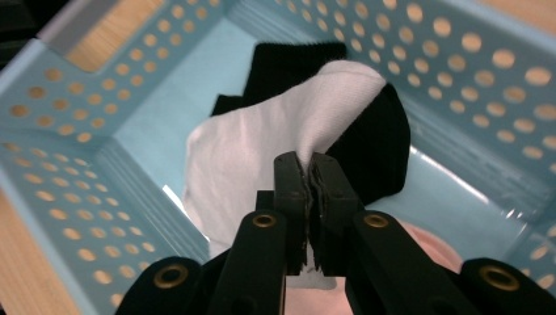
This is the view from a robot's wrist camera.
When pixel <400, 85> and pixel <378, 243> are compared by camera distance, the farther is pixel <400, 85>.
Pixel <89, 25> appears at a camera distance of 17.9 cm.
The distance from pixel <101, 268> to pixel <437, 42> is 20.4 cm.
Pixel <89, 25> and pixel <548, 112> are 25.6 cm apart.
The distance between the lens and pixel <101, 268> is 14.1 cm.
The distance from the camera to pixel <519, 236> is 16.3 cm.
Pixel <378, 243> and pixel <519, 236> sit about 15.8 cm from each other.
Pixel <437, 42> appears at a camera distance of 14.4 cm.
